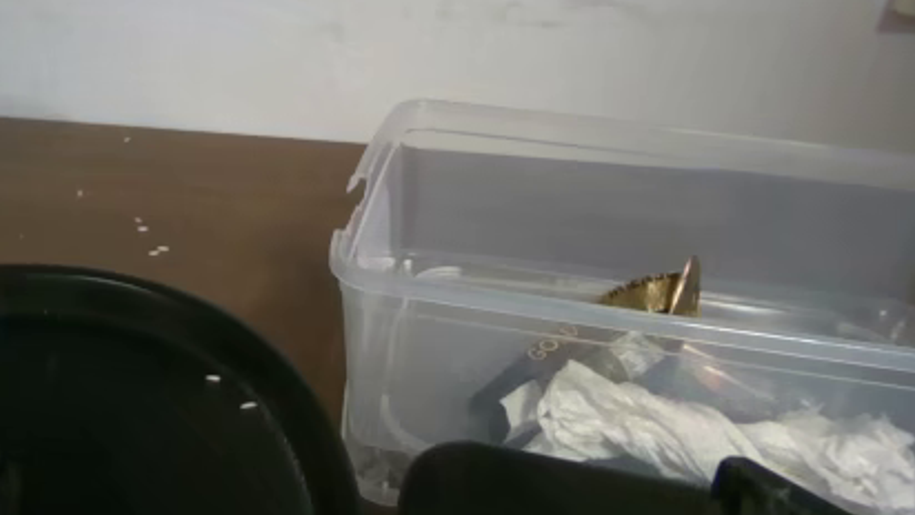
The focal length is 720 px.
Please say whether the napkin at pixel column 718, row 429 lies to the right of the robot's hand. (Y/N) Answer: Y.
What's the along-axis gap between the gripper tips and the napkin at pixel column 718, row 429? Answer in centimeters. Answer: Around 14.8 centimeters.
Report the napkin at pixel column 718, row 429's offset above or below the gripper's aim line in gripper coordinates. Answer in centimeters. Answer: Down 11.4 centimeters.
